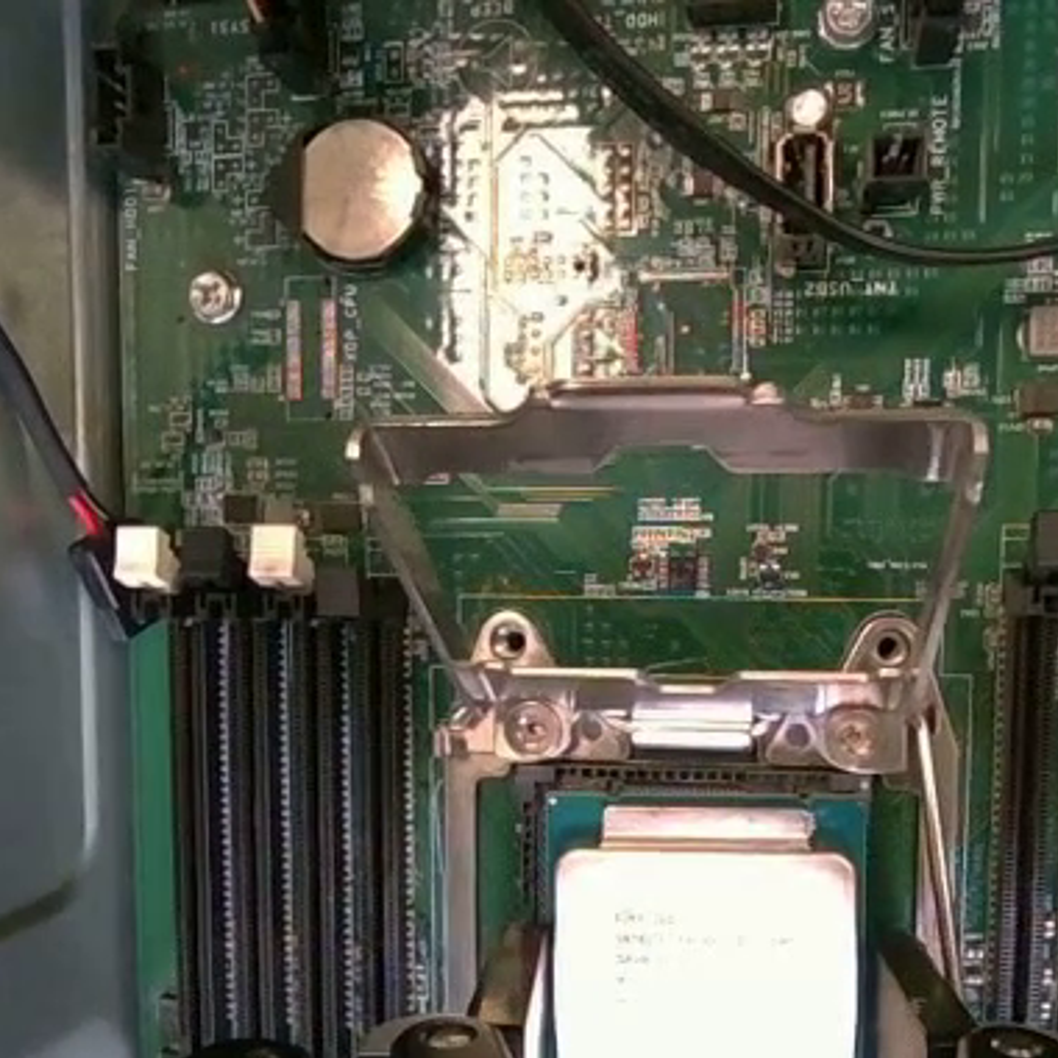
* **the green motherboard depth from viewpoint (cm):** 16.2
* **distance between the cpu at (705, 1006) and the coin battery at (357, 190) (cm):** 12.7
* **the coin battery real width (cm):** 1.9
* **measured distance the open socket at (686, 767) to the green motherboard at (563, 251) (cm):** 7.8
